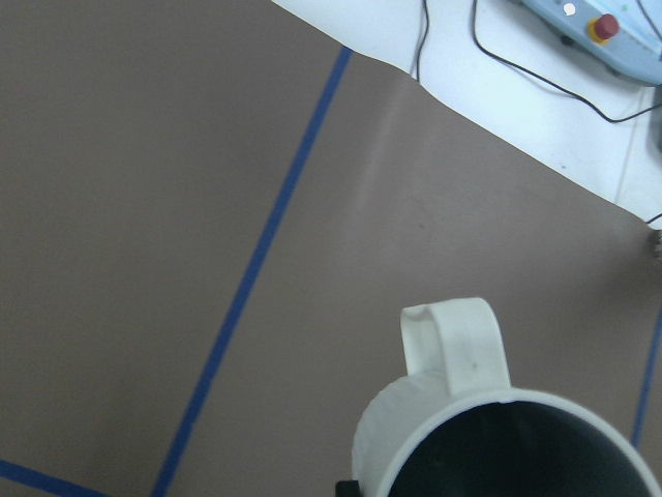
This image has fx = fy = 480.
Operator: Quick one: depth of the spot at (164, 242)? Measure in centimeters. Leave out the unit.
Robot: 35.3
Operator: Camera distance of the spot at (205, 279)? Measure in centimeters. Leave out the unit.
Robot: 35.8
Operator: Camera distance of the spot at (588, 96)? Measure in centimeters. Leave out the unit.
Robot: 59.7
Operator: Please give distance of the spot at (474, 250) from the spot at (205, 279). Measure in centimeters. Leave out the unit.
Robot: 22.9
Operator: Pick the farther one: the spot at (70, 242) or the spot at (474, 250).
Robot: spot at (474, 250)
